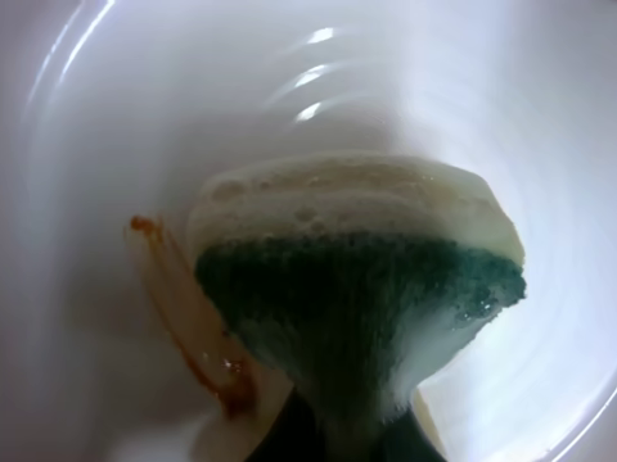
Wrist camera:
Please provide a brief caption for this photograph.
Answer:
Gripper scrubbing a stained white dish
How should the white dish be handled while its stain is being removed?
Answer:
Hold it steady and scrub gently
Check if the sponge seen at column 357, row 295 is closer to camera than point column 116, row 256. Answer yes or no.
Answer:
Yes
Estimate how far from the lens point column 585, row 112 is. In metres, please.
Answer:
It's about 0.100 metres away.
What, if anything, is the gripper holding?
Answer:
A two-layered green and yellowish sponge
